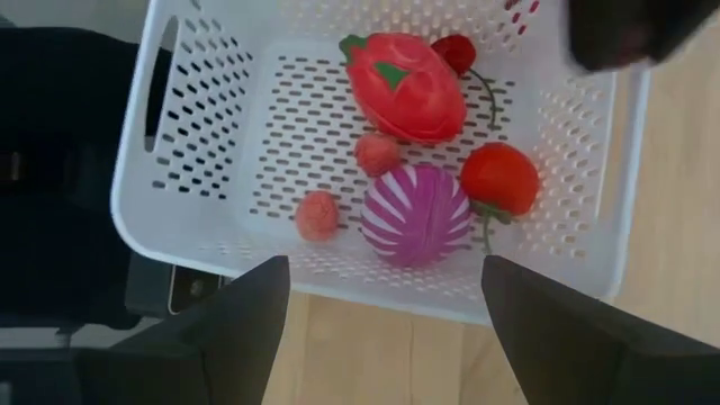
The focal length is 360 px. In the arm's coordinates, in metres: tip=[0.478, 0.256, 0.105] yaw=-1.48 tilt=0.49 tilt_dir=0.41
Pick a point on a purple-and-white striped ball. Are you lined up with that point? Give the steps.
Purple-and-white striped ball: at (415, 214)
Spot straight below the gripper: (402, 258)
Error right in the picture ≈ 0.007 m
Error up in the picture ≈ 0.021 m
Picture right, in the arm's axes = (cos(yaw), sin(yaw)) = (cos(-1.48), sin(-1.48)) = (0.091, -0.996)
Picture up, in the arm's axes = (-sin(yaw), cos(yaw)) = (0.996, 0.091)
Move = error right × picture right + error up × picture up = 0.007 × (0.091, -0.996) + 0.021 × (0.996, 0.091) = (0.022, -0.005) m
New position = tip + move = (0.478, 0.256) + (0.022, -0.005) = (0.500, 0.251) m
Length of the move = √(0.022² + (-0.005)²) = 0.023 m
Lined up (within 0.02 m)? 0.023 ≥ 0.02, so no
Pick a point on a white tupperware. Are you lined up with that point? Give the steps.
White tupperware: at (585, 214)
Spot straight below the gripper: (402, 258)
Error right in the picture ≈ 0.077 m
Error up in the picture ≈ 0.019 m
Picture right, in the arm's axes = (cos(yaw), sin(yaw)) = (cos(-1.48), sin(-1.48)) = (0.091, -0.996)
Picture up, in the arm's axes = (-sin(yaw), cos(yaw)) = (0.996, 0.091)
Move = error right × picture right + error up × picture up = 0.077 × (0.091, -0.996) + 0.019 × (0.996, 0.091) = (0.026, -0.075) m
New position = tip + move = (0.478, 0.256) + (0.026, -0.075) = (0.504, 0.181) m
Length of the move = √(0.026² + (-0.075)²) = 0.079 m
Lined up (within 0.02 m)? 0.079 ≥ 0.02, so no
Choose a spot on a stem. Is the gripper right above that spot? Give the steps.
Stem: at (493, 99)
Spot straight below the gripper: (402, 258)
Error right in the picture ≈ 0.053 m
Error up in the picture ≈ 0.093 m
Picture right, in the arm's axes = (cos(yaw), sin(yaw)) = (cos(-1.48), sin(-1.48)) = (0.091, -0.996)
Picture up, in the arm's axes = (-sin(yaw), cos(yaw)) = (0.996, 0.091)
Move = error right × picture right + error up × picture up = 0.053 × (0.091, -0.996) + 0.093 × (0.996, 0.091) = (0.097, -0.044) m
New position = tip + move = (0.478, 0.256) + (0.097, -0.044) = (0.575, 0.212) m
Length of the move = √(0.097² + (-0.044)²) = 0.107 m
Lined up (within 0.02 m)? 0.107 ≥ 0.02, so no
